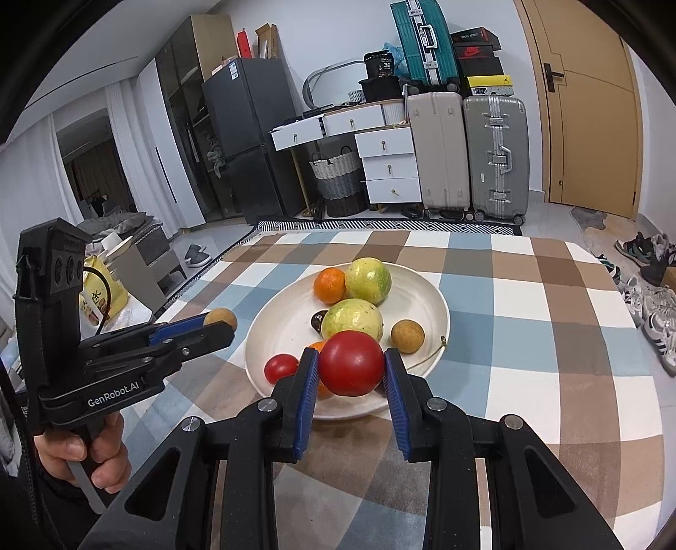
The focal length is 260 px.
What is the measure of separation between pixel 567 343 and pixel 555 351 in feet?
0.063

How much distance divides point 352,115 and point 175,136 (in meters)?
2.076

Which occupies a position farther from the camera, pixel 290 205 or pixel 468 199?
pixel 290 205

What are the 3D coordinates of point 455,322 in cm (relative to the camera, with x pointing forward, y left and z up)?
(23.8, -10.2, -2.8)

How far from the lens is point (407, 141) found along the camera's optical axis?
124.2 cm

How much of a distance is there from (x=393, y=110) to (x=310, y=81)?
0.917 metres

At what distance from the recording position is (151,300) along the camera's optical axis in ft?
3.400

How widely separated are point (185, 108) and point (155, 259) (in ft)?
5.296

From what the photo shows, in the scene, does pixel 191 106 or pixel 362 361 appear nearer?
pixel 362 361

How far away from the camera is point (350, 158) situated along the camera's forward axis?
1.544 meters

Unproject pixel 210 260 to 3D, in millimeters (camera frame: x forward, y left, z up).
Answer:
(1759, 1068, 250)

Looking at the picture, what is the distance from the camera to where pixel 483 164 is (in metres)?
1.119

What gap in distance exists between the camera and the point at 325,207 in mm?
1961

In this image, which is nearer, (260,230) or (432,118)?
(432,118)

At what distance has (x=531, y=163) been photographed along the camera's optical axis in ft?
4.340

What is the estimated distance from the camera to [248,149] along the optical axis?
5.496 feet

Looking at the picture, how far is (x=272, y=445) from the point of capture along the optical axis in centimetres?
6.6

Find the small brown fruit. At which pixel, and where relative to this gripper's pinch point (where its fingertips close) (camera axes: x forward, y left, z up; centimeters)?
(407, 335), offset (7.7, -4.5, 0.2)
